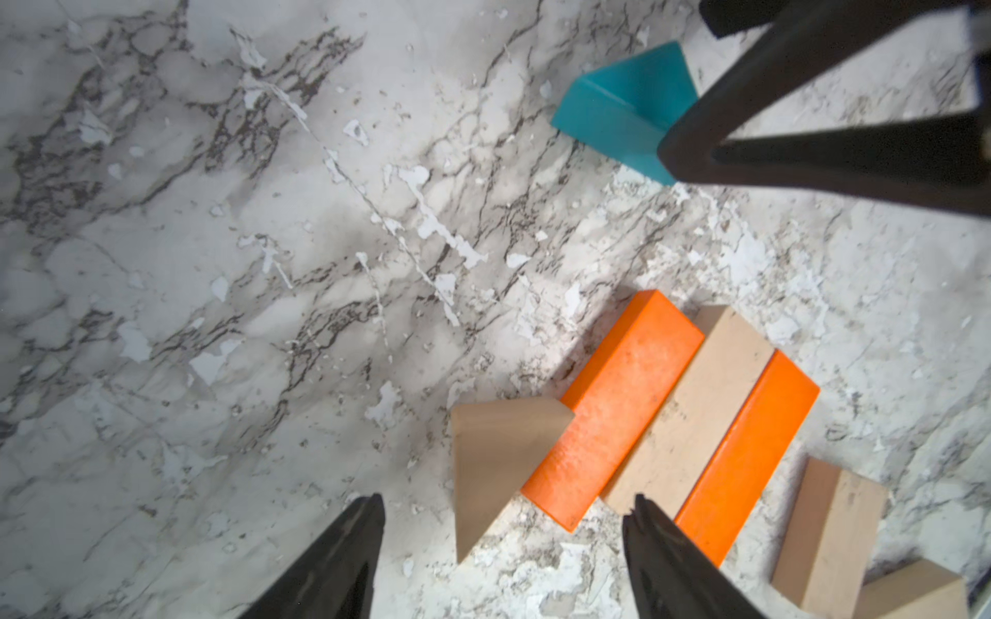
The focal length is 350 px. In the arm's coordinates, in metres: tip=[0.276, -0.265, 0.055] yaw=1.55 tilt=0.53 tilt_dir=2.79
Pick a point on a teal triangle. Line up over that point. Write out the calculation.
Teal triangle: pixel (624, 101)
Spot straight below the gripper: (491, 488)
Offset right in the image ≈ 0.043 m
Offset up in the image ≈ 0.116 m
Image right, in the arm's axes = (cos(yaw), sin(yaw)) = (cos(1.55), sin(1.55)) = (0.021, 1.000)
Image up, in the arm's axes = (-sin(yaw), cos(yaw)) = (-1.000, 0.021)
Move = offset right × image right + offset up × image up = 0.043 × (0.021, 1.000) + 0.116 × (-1.000, 0.021) = (-0.115, 0.045) m
New position = tip + move = (0.276, -0.265) + (-0.115, 0.045) = (0.161, -0.220) m
Length of the move = √((-0.115)² + 0.045²) = 0.123 m
Lined up before moving (within 0.02 m)? 0.123 ≥ 0.02, so no
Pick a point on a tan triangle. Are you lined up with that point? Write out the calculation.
Tan triangle: pixel (504, 450)
Spot straight below the gripper: (491, 488)
Offset right in the image ≈ 0.004 m
Offset up in the image ≈ 0.011 m
Image right, in the arm's axes = (cos(yaw), sin(yaw)) = (cos(1.55), sin(1.55)) = (0.021, 1.000)
Image up, in the arm's axes = (-sin(yaw), cos(yaw)) = (-1.000, 0.021)
Move = offset right × image right + offset up × image up = 0.004 × (0.021, 1.000) + 0.011 × (-1.000, 0.021) = (-0.011, 0.004) m
New position = tip + move = (0.276, -0.265) + (-0.011, 0.004) = (0.265, -0.261) m
Length of the move = √((-0.011)² + 0.004²) = 0.012 m
Lined up (within 0.02 m)? 0.012 < 0.02, so yes
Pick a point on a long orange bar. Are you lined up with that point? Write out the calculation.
Long orange bar: pixel (621, 388)
Spot straight below the gripper: (491, 488)
Offset right in the image ≈ 0.052 m
Offset up in the image ≈ 0.026 m
Image right, in the arm's axes = (cos(yaw), sin(yaw)) = (cos(1.55), sin(1.55)) = (0.021, 1.000)
Image up, in the arm's axes = (-sin(yaw), cos(yaw)) = (-1.000, 0.021)
Move = offset right × image right + offset up × image up = 0.052 × (0.021, 1.000) + 0.026 × (-1.000, 0.021) = (-0.025, 0.053) m
New position = tip + move = (0.276, -0.265) + (-0.025, 0.053) = (0.251, -0.212) m
Length of the move = √((-0.025)² + 0.053²) = 0.059 m
Lined up (within 0.02 m)? 0.059 ≥ 0.02, so no
